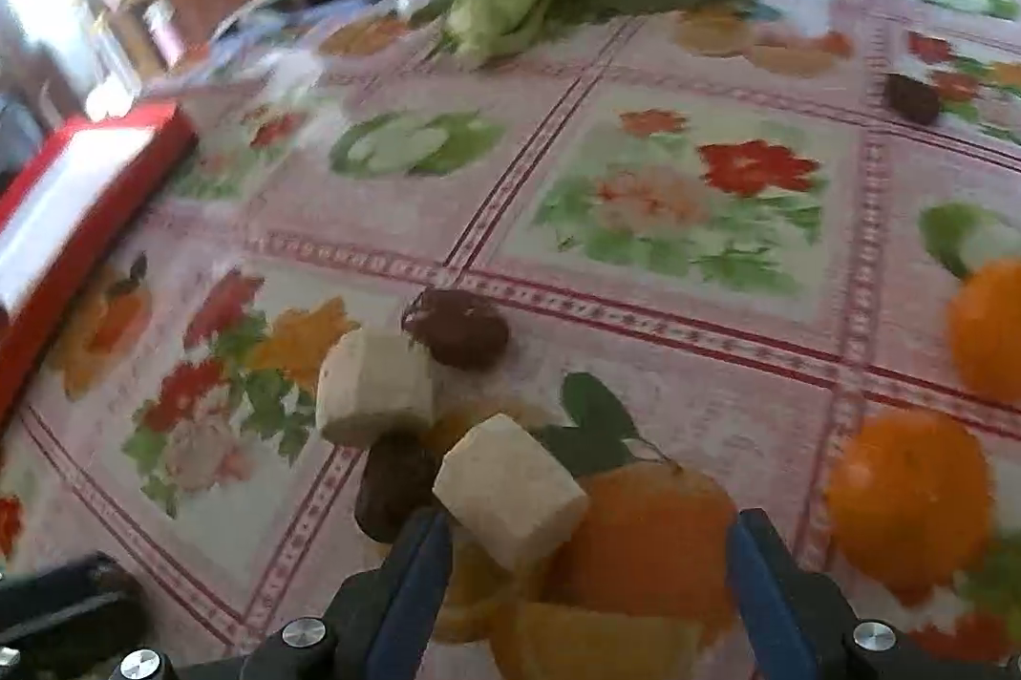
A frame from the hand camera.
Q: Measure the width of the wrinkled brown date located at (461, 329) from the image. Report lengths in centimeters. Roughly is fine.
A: ~2 centimeters.
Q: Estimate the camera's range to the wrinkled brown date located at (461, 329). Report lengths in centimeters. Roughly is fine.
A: ~15 centimeters.
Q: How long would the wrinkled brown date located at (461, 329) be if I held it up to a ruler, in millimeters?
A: ~29 millimeters.
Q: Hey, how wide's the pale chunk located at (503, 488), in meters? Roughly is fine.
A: ~0.03 meters.
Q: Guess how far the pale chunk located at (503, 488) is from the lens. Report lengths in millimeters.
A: ~115 millimeters.
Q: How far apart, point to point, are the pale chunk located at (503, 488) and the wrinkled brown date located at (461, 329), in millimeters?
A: ~49 millimeters.
